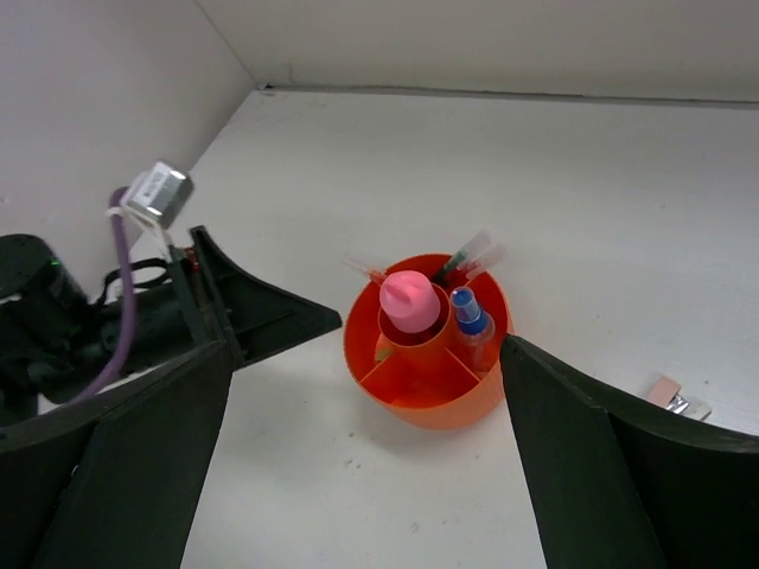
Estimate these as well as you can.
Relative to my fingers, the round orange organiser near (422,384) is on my right.
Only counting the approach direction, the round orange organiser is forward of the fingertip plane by 132 mm.
